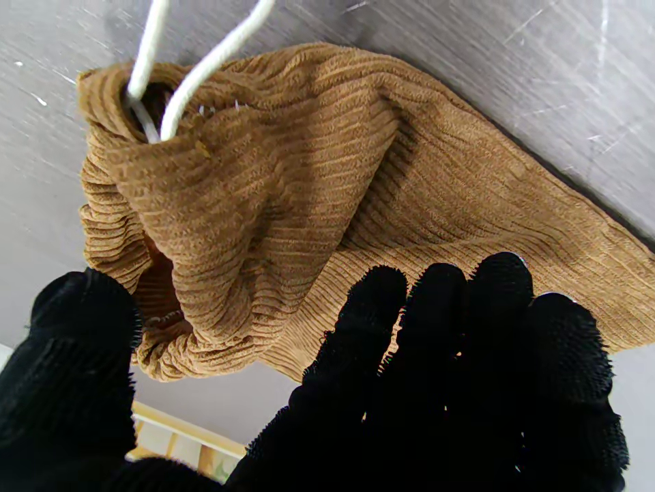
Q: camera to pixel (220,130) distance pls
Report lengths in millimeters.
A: Around 92 mm.
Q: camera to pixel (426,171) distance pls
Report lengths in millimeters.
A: Around 117 mm.
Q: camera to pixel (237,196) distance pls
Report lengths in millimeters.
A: Around 98 mm.
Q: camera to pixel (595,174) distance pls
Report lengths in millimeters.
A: Around 108 mm.
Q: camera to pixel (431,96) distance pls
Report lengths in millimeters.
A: Around 100 mm.
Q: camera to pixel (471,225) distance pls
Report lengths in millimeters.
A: Around 128 mm.
